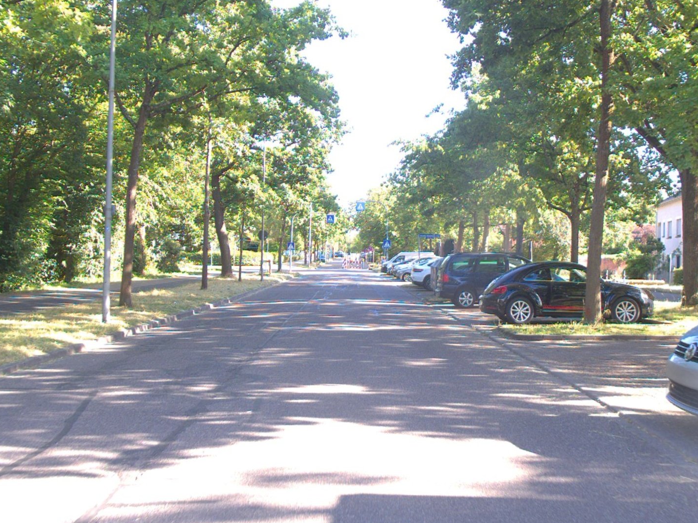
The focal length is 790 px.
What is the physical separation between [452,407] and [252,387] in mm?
2575

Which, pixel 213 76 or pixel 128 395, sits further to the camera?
pixel 213 76

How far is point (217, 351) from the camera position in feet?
43.7

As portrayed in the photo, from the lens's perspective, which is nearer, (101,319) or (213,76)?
(101,319)

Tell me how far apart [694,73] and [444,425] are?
12591 millimetres

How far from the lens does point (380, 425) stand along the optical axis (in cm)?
721

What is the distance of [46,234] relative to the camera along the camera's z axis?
34747 millimetres

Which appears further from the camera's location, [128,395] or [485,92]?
[485,92]

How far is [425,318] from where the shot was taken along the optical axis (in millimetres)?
20644

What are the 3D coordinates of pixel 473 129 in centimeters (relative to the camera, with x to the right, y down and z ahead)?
(491, -496, 3100)

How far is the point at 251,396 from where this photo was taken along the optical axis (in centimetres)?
886

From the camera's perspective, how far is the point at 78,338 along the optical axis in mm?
14467

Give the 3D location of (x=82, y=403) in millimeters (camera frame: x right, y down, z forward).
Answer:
(-2916, 1480, 8761)

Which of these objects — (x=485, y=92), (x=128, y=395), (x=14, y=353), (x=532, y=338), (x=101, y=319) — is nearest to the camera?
(x=128, y=395)

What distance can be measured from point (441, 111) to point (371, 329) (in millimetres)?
16382

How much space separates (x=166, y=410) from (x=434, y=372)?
4088 mm

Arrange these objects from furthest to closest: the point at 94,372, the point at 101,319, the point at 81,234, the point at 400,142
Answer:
the point at 81,234
the point at 400,142
the point at 101,319
the point at 94,372

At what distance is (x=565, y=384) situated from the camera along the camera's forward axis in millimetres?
9702

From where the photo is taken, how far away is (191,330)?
17.7 meters

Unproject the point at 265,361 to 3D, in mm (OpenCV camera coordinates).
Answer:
(-1251, 1432, 11885)

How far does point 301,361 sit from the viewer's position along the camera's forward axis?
38.7 ft

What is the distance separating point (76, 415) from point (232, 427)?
5.57 feet

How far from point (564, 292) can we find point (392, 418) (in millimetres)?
12033
